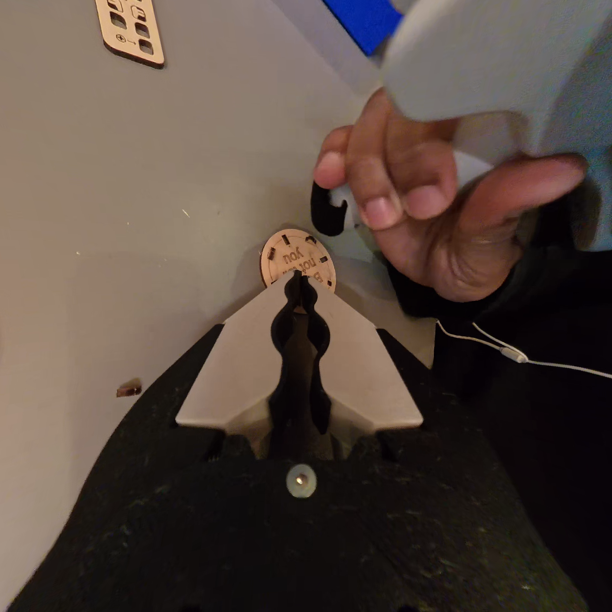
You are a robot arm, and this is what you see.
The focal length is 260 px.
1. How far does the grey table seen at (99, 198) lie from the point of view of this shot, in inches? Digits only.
4.2
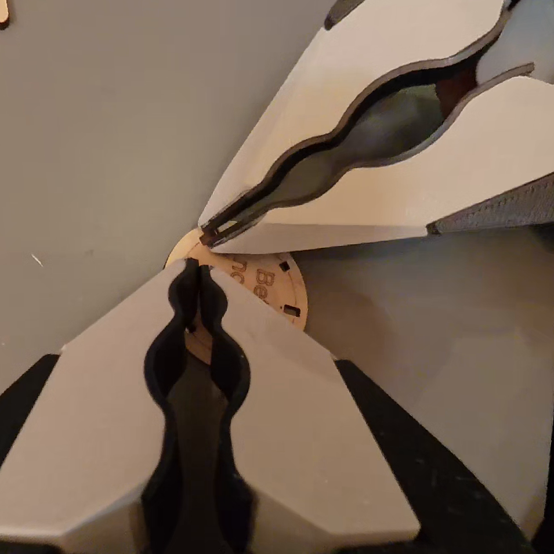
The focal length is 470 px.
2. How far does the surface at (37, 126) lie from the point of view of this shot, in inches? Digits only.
5.7
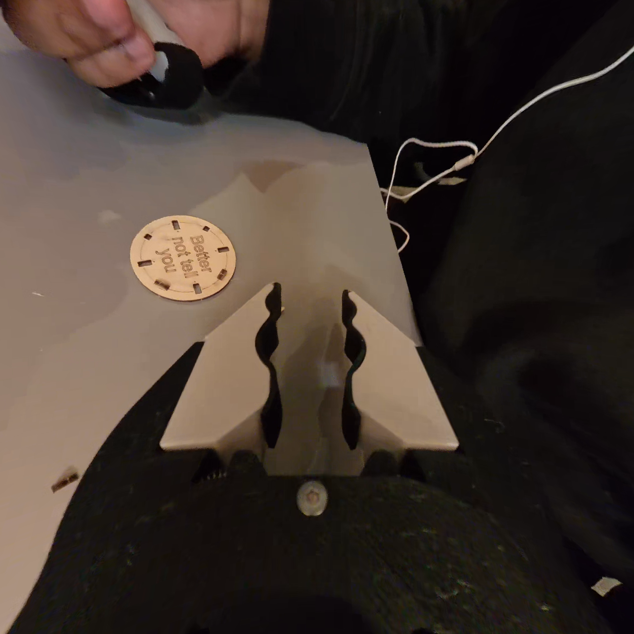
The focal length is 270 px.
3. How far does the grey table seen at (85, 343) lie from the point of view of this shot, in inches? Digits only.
4.9
